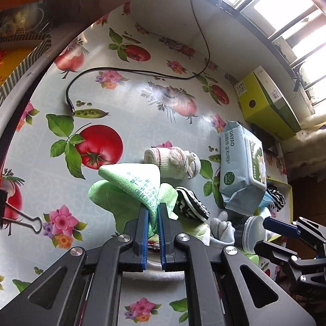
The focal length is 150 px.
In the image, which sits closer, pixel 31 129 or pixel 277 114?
pixel 31 129

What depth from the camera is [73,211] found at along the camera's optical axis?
6.45 inches

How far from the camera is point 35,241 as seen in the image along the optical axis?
0.127 m

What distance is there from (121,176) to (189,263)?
0.082m

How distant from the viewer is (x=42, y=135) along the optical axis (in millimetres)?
166

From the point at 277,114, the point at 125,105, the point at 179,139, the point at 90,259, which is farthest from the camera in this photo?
the point at 277,114

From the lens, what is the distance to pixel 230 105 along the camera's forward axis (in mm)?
393

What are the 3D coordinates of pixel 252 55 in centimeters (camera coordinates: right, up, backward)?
(29.9, 34.9, -34.6)

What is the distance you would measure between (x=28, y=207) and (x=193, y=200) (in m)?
0.216

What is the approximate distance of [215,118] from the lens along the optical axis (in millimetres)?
331

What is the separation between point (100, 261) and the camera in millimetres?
58

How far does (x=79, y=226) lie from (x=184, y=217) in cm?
13.9

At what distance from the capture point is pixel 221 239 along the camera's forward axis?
0.662 ft

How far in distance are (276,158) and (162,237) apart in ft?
1.871

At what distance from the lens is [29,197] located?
0.140 meters

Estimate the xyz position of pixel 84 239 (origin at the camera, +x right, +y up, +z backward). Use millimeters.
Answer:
(-98, -97, -160)

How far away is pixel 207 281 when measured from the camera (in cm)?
4.7

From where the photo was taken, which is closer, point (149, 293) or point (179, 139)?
point (149, 293)

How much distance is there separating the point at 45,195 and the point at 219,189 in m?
0.280

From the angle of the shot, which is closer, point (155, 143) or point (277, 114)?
point (155, 143)

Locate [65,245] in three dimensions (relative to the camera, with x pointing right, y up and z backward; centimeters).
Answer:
(-12.2, -10.4, -14.6)

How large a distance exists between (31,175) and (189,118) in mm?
285

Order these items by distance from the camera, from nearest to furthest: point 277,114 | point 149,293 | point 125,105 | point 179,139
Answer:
point 149,293, point 125,105, point 179,139, point 277,114
